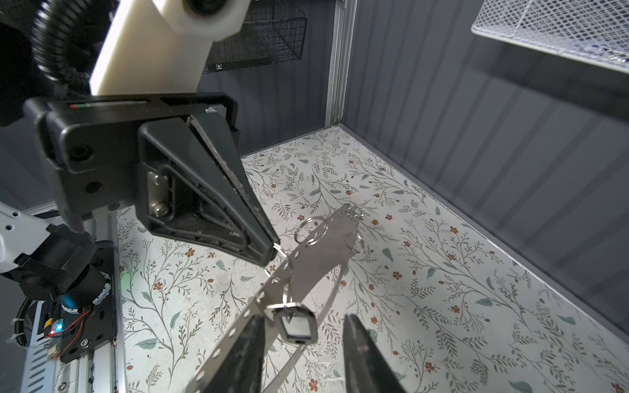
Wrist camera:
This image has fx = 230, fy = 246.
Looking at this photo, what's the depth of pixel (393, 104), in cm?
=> 69.0
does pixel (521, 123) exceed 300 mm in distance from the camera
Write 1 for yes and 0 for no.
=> 1
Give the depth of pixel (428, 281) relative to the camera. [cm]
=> 46.8
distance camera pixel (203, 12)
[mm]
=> 92
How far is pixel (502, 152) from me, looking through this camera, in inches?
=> 19.9
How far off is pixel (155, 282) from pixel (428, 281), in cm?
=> 52.8
